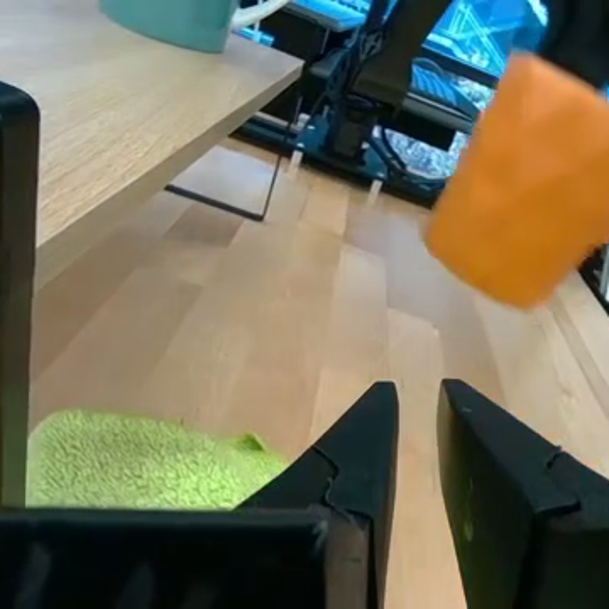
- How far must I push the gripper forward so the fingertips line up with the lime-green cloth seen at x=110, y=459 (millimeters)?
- Approximately 84 millimeters.
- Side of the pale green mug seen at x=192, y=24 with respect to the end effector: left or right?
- Left.
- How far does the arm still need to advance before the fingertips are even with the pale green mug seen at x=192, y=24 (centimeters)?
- Approximately 27 centimeters.
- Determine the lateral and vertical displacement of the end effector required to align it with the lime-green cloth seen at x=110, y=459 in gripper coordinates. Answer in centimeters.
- Left 11 centimeters / down 7 centimeters.
